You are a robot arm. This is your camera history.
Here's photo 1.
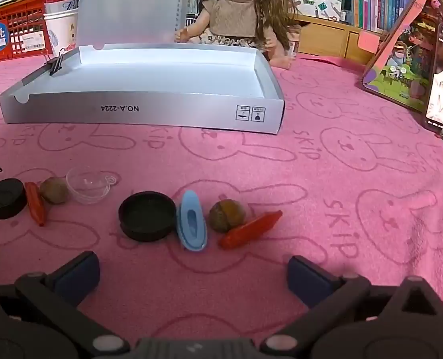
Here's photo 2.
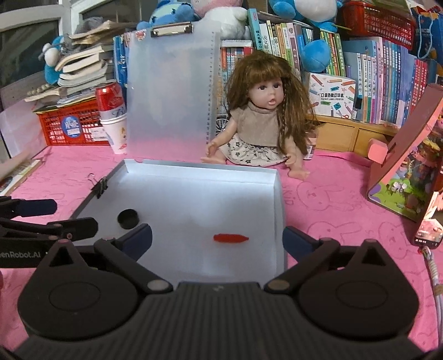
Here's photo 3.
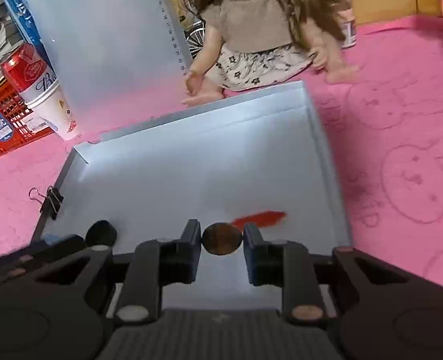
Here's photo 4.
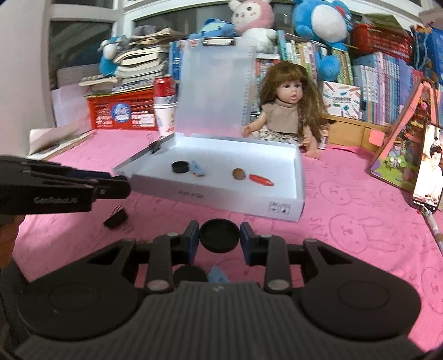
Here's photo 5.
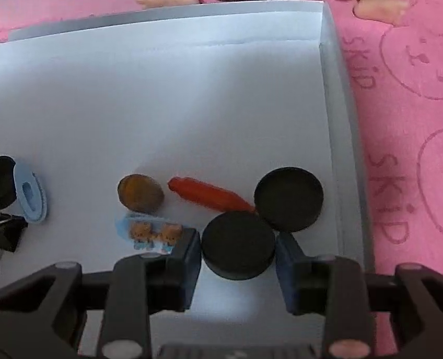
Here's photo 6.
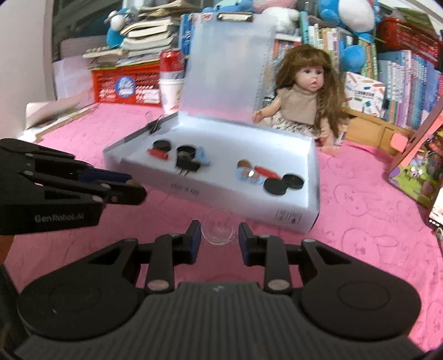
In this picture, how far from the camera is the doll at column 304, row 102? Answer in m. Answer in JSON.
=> {"value_m": 0.415}
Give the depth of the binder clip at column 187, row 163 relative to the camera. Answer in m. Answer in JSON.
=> {"value_m": 0.299}
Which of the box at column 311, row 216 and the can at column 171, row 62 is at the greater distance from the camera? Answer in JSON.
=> {"value": "can"}
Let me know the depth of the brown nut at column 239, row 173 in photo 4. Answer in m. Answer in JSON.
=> {"value_m": 0.350}
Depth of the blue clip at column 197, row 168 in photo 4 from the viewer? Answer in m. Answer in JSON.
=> {"value_m": 0.370}
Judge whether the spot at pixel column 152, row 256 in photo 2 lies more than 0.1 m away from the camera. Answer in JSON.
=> {"value": true}
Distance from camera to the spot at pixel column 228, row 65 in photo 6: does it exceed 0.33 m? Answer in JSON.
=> {"value": true}
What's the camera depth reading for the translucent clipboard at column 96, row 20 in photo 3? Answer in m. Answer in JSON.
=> {"value_m": 0.349}
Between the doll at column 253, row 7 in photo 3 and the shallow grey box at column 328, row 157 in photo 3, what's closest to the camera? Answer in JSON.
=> {"value": "shallow grey box"}
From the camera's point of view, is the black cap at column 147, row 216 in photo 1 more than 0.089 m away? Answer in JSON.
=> {"value": true}
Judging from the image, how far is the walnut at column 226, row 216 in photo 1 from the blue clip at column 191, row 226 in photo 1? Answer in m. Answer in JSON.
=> {"value_m": 0.021}
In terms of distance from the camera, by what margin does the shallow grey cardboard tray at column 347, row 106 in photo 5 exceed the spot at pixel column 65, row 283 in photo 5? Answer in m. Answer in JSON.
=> {"value_m": 0.103}
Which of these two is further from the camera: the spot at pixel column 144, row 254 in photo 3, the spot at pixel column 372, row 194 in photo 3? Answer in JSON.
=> {"value": "spot at pixel column 372, row 194 in photo 3"}
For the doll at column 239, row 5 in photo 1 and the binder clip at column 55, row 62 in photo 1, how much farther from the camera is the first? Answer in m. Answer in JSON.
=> {"value_m": 0.111}
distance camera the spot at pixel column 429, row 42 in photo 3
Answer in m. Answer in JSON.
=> {"value_m": 0.298}
